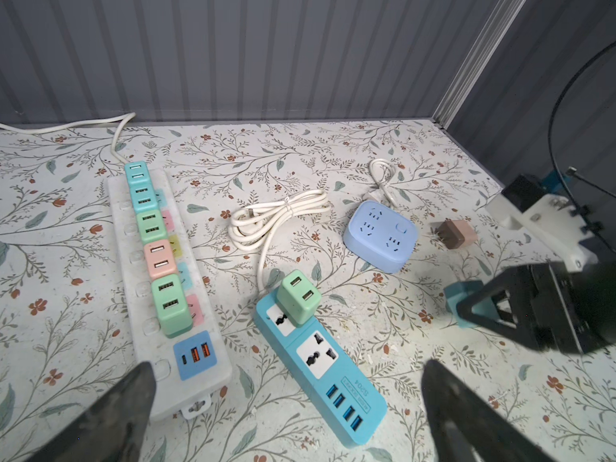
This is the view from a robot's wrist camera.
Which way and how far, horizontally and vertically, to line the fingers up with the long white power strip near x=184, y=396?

90 mm to the left / 148 mm down

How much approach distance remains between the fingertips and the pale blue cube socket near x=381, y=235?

about 286 mm

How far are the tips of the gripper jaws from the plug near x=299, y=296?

about 174 mm

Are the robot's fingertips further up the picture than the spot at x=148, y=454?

yes

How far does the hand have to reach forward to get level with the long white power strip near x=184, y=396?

about 89 mm

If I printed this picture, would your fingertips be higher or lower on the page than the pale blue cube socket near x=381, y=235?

lower

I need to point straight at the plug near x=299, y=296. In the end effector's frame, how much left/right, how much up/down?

14 mm to the right / 93 mm down

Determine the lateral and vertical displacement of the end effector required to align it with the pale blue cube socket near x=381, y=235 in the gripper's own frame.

144 mm to the right / 107 mm down

